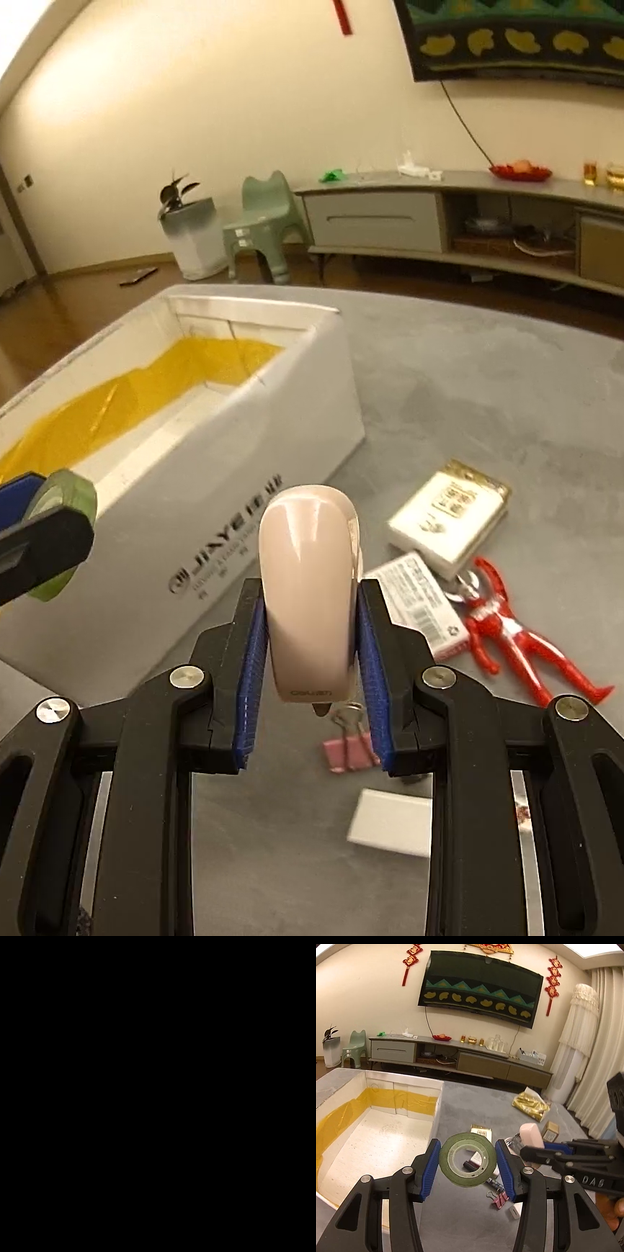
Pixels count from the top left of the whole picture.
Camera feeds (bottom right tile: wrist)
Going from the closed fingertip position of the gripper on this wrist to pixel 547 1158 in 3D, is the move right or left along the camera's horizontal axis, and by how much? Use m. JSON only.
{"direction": "right", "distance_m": 0.084}

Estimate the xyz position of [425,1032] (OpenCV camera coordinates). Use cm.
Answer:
(-55.7, -83.5, 167.0)

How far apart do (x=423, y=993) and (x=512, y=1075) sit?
4.741ft

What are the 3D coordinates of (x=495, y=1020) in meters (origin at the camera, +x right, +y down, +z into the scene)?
(0.327, -0.981, 1.624)

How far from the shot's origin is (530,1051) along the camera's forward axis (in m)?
1.817

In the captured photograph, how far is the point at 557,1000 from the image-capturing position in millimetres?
1434

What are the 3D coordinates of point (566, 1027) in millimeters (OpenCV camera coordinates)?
(1212, -902, 1391)

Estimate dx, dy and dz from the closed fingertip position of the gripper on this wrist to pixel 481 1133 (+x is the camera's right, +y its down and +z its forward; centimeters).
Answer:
(3.0, 4.5, 21.5)

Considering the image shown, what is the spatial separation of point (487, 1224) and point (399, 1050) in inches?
66.91

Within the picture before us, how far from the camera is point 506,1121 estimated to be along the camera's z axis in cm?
45.7

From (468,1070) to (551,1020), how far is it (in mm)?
1389

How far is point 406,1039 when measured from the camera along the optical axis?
1423mm

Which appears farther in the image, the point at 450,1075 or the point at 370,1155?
the point at 450,1075

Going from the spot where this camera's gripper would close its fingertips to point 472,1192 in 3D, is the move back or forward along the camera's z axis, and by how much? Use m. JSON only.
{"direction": "forward", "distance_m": 0.102}

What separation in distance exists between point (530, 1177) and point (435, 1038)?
1.746 metres

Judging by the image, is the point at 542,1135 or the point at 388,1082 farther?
the point at 542,1135

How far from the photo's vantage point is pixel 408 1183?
66 millimetres

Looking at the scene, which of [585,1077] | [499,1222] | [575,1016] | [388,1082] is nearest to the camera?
[499,1222]

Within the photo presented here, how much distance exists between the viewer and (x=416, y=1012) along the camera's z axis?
152.1 cm

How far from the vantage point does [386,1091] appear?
33.1 cm

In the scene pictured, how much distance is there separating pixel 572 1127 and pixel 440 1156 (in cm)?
62.3

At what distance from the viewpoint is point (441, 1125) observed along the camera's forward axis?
1.238 feet

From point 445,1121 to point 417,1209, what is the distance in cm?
25.1

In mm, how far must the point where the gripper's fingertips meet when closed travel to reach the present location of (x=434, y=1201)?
166

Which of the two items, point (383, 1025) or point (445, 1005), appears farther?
point (383, 1025)

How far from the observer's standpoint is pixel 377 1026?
1531 millimetres

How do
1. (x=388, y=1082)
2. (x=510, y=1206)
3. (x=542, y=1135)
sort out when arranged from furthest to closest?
(x=542, y=1135), (x=388, y=1082), (x=510, y=1206)
